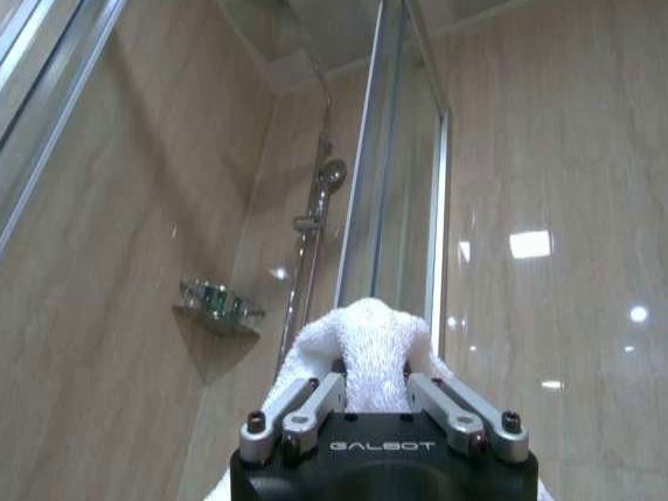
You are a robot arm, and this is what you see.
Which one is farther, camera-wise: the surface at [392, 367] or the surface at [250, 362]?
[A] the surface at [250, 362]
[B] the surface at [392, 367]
A
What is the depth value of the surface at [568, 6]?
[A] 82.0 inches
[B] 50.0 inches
B
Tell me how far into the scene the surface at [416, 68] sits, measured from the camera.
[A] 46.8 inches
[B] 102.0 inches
A
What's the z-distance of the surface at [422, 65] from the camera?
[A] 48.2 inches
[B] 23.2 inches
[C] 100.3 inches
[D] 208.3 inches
A
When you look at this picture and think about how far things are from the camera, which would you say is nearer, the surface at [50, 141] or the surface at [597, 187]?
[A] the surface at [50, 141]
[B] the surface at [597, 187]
A
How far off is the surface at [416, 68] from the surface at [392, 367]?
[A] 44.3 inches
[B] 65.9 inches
A
